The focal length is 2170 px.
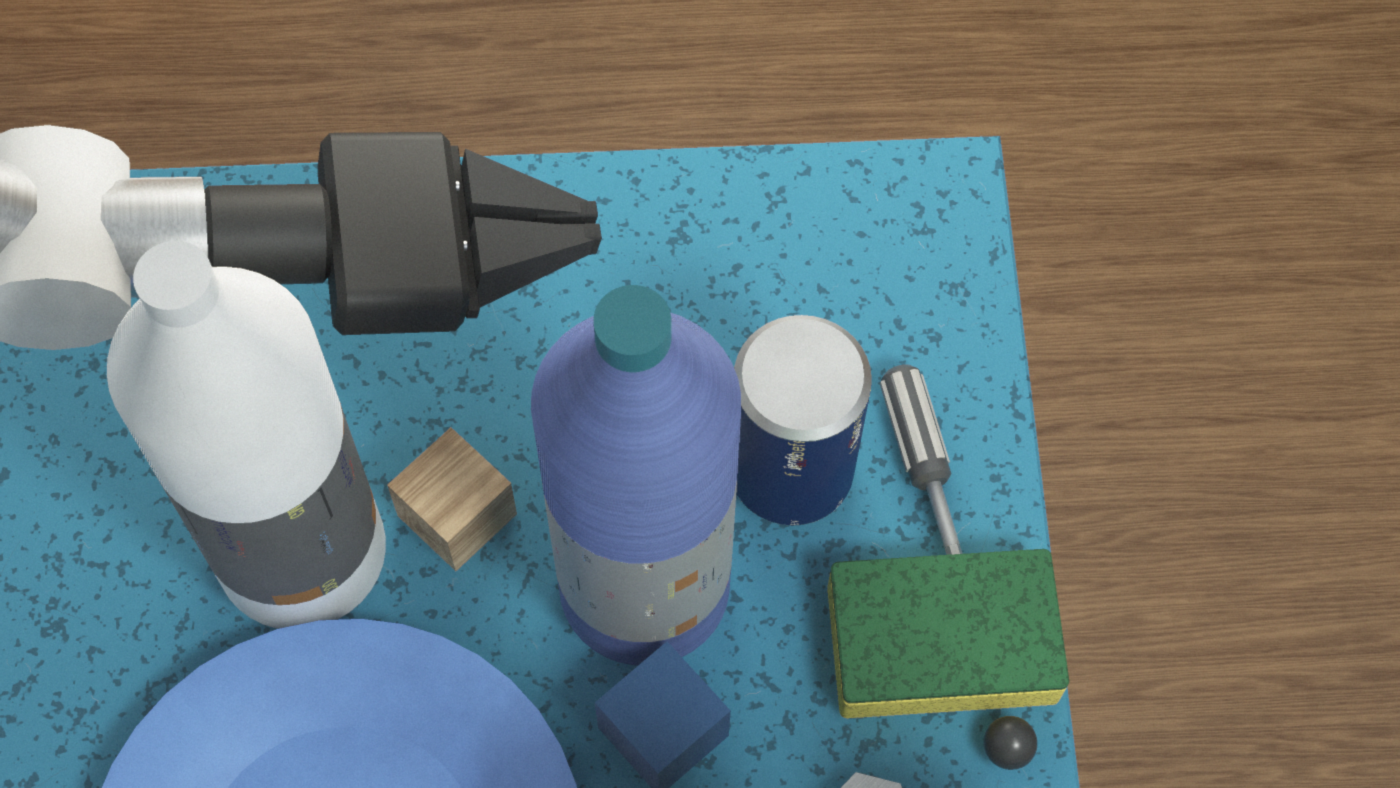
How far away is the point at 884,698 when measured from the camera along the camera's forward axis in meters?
1.062

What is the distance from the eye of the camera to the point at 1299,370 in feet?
6.786

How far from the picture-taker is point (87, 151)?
1007 millimetres

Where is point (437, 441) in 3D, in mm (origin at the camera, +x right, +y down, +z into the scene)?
(-133, 24, 1103)

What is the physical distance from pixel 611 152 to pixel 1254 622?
98.7cm

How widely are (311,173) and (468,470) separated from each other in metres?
0.225

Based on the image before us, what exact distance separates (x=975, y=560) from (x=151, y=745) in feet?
1.369

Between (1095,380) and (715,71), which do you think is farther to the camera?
(715,71)

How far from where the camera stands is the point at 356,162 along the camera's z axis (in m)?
1.055

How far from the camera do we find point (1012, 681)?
1.065 metres

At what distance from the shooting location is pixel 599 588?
1.003 m

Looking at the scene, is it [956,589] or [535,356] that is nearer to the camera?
[956,589]

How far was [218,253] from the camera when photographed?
1.019 m

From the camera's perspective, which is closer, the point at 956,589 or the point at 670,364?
the point at 670,364

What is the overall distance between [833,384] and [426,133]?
0.238 m

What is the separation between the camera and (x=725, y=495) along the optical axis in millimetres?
946

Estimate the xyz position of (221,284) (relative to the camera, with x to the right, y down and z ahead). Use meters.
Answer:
(-0.191, -0.044, 0.869)
